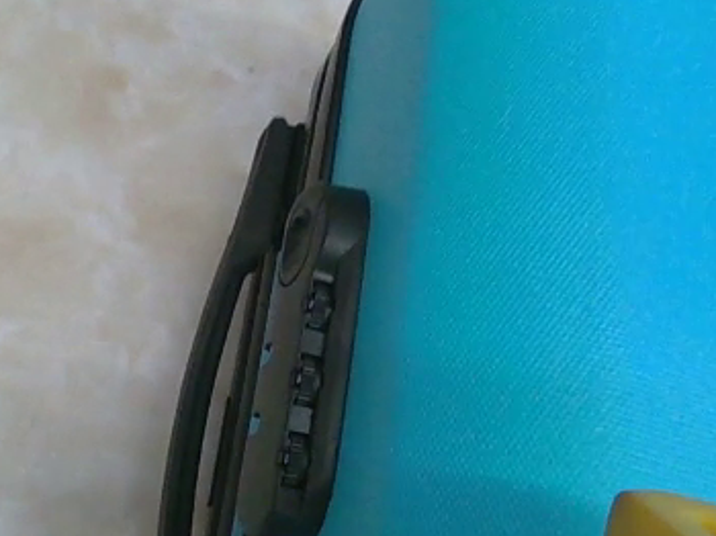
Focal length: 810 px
* **depth reading for the point at (532,463) (cm):** 13.7
* **d_depth(the point at (21,314), the point at (475,424)) (cm):** 16.4
* **farther from camera (the point at (179,373) vs the point at (588,230)):** point at (179,373)
* **depth at the point at (694,532) (cm):** 8.3
* **the point at (393,449) depth (cm):** 14.5
* **est. distance the point at (588,230) to the point at (532,463) (cm):** 4.3
